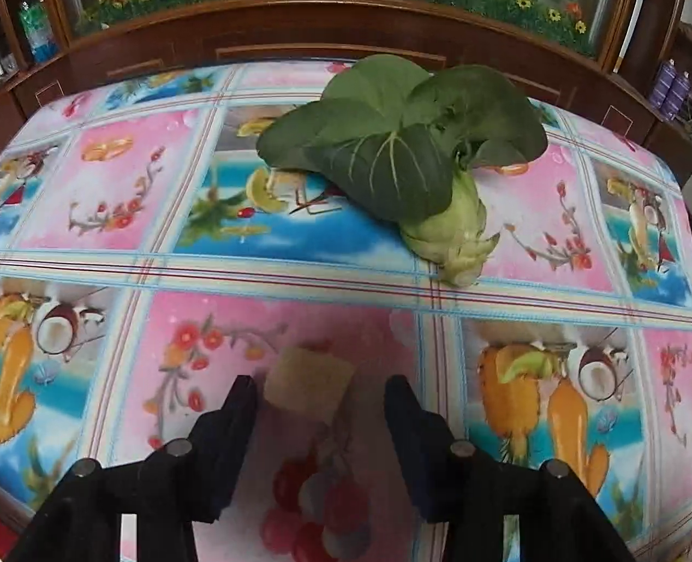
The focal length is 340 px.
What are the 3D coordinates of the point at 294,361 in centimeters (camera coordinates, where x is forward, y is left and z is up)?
(12.9, 2.0, -3.2)

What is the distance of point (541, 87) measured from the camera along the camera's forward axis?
30.87 inches

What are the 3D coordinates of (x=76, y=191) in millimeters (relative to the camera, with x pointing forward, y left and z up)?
(175, 189, 67)

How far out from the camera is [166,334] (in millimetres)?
130

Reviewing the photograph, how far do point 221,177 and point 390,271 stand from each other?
114 mm

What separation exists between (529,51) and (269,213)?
0.998 m

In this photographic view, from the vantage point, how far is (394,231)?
0.170 m

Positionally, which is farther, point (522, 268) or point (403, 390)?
point (522, 268)

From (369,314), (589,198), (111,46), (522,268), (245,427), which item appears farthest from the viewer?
(111,46)

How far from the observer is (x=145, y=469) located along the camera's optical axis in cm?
6.0

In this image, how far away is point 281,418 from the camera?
0.116m

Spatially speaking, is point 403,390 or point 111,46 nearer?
point 403,390

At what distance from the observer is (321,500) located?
3.96 inches

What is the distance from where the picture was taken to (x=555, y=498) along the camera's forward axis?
54mm

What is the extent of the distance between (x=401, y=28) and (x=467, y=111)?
2.740 ft

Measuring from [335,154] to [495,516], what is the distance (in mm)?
144

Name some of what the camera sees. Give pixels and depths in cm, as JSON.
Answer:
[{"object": "table", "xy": [52, 258], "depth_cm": 14.6}]

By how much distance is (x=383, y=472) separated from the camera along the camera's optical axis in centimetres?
10.8
